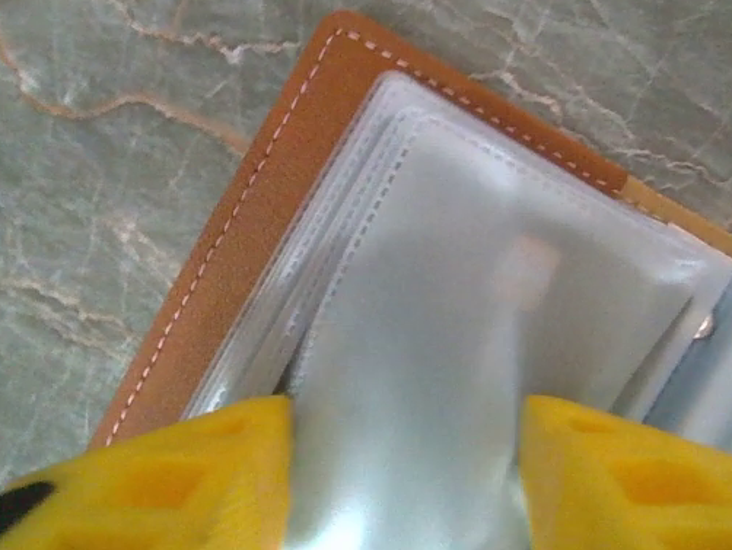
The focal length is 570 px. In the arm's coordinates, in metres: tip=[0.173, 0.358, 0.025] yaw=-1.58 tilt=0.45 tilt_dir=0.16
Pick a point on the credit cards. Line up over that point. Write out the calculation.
Credit cards: pixel (503, 317)
Going straight down, the gripper lands at: (409, 422)
Error right in the image ≈ 0.016 m
Error up in the image ≈ 0.018 m
Image right, in the arm's axes = (cos(yaw), sin(yaw)) = (cos(-1.58), sin(-1.58)) = (-0.009, -1.000)
Image up, in the arm's axes = (-sin(yaw), cos(yaw)) = (1.000, -0.009)
Move = error right × image right + error up × image up = 0.016 × (-0.009, -1.000) + 0.018 × (1.000, -0.009) = (0.018, -0.016) m
New position = tip + move = (0.173, 0.358) + (0.018, -0.016) = (0.191, 0.342) m
Distance to move = √(0.018² + (-0.016)²) = 0.024 m
Lined up before the move (within 0.02 m)? 0.024 ≥ 0.02, so no
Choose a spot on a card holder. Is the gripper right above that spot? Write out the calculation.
Card holder: pixel (263, 229)
Going straight down, the gripper lands at: (409, 422)
Error right in the image ≈ -0.027 m
Error up in the image ≈ 0.032 m
Image right, in the arm's axes = (cos(yaw), sin(yaw)) = (cos(-1.58), sin(-1.58)) = (-0.009, -1.000)
Image up, in the arm's axes = (-sin(yaw), cos(yaw)) = (1.000, -0.009)
Move = error right × image right + error up × image up = -0.027 × (-0.009, -1.000) + 0.032 × (1.000, -0.009) = (0.032, 0.027) m
New position = tip + move = (0.173, 0.358) + (0.032, 0.027) = (0.205, 0.385) m
Distance to move = √(0.032² + 0.027²) = 0.042 m
Lined up (within 0.02 m)? 0.042 ≥ 0.02, so no
